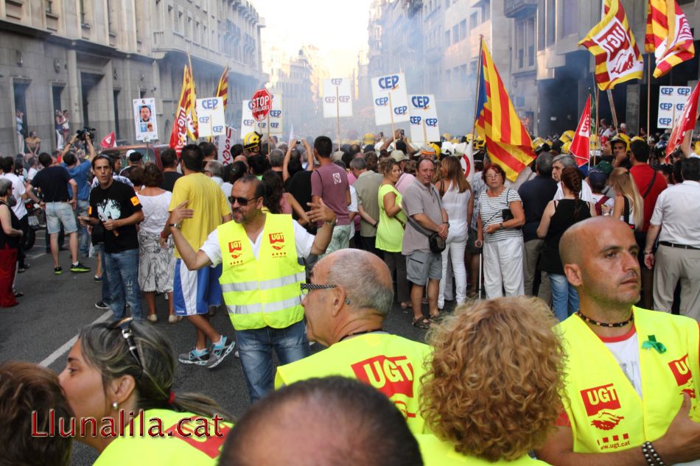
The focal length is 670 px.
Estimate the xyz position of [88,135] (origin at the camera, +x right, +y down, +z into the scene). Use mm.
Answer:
(-5539, -2062, 14109)

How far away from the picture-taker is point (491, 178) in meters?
7.23

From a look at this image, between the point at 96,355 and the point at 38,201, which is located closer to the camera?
the point at 96,355

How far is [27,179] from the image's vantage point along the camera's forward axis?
48.0 ft

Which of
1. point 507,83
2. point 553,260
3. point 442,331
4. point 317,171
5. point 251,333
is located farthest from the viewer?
point 507,83

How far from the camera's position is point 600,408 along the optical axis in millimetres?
2457

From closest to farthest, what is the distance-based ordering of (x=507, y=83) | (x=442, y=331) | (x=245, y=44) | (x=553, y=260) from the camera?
(x=442, y=331), (x=553, y=260), (x=507, y=83), (x=245, y=44)

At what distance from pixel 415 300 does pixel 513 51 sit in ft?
120

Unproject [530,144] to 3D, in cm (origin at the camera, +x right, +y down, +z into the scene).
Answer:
(212, -104, 782)

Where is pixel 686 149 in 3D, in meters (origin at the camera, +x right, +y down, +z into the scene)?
(4.72, -1.17, 9.34)

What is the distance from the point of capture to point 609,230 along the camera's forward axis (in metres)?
2.84

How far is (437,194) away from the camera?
25.1 feet

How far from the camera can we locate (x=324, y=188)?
26.2 feet

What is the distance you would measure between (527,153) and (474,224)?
4.81 feet

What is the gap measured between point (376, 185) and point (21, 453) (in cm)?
725

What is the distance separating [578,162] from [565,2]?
2249cm

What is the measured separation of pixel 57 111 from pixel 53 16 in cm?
365

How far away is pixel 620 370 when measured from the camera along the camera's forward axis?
251cm

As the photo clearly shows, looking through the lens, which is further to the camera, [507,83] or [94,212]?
[507,83]

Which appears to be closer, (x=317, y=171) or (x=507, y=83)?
(x=317, y=171)

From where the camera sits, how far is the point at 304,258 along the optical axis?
15.7 ft

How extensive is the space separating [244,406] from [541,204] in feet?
12.4

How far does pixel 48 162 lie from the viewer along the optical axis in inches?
456
